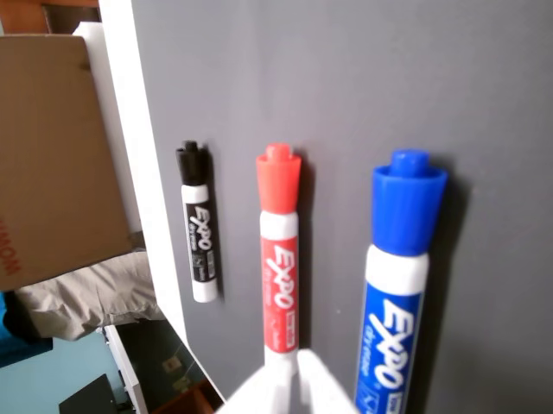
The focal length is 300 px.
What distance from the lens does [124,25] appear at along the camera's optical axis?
292mm

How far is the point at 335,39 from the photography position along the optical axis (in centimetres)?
10.5

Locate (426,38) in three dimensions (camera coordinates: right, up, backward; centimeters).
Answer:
(4.1, 4.7, -8.1)

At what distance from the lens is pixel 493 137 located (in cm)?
7.5

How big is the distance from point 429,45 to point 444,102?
0.016 m

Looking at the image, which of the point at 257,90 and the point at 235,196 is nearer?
the point at 257,90

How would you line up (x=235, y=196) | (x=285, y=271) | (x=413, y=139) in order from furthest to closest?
(x=235, y=196) > (x=285, y=271) > (x=413, y=139)

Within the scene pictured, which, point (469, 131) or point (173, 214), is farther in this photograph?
point (173, 214)

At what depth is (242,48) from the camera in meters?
0.150

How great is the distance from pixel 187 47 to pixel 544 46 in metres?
0.193

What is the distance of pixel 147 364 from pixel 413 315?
4.363m

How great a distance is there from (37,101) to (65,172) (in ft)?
0.476

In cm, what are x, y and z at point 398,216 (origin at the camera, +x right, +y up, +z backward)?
(3.5, -0.1, -8.4)

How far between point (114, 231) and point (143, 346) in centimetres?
376.2

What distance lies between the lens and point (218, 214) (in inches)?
8.76

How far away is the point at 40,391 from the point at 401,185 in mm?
4795

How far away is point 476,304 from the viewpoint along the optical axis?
8.8 cm

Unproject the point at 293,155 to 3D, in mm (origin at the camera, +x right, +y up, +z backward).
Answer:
(8, 26, -138)

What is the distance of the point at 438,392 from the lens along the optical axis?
0.347 feet

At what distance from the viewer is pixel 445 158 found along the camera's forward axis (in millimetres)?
85

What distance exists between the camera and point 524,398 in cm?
8.2

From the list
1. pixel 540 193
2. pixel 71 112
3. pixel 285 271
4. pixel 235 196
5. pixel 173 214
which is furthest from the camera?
pixel 71 112

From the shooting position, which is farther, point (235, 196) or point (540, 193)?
point (235, 196)
